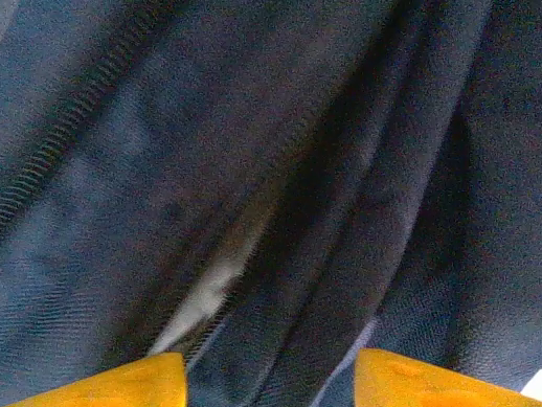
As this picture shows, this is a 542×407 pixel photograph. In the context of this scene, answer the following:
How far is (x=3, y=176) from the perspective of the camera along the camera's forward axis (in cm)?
9.0

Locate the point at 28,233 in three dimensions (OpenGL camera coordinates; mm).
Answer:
(-57, -7, -94)

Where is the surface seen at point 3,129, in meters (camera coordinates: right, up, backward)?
(-0.058, 0.016, -0.089)

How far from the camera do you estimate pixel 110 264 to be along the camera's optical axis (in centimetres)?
9.1

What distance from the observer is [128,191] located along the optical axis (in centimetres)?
9.3

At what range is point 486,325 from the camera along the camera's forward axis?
89 millimetres

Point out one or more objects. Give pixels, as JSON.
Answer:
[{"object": "zipper", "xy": [228, 269]}]

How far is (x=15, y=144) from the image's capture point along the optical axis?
89 mm

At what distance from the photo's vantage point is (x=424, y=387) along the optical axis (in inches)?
2.80

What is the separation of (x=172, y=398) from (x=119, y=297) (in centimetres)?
2.5

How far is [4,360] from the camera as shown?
3.73 inches

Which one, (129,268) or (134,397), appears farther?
(129,268)

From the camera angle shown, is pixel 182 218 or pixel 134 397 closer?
pixel 134 397

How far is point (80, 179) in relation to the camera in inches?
3.69

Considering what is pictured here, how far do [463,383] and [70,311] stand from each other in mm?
83
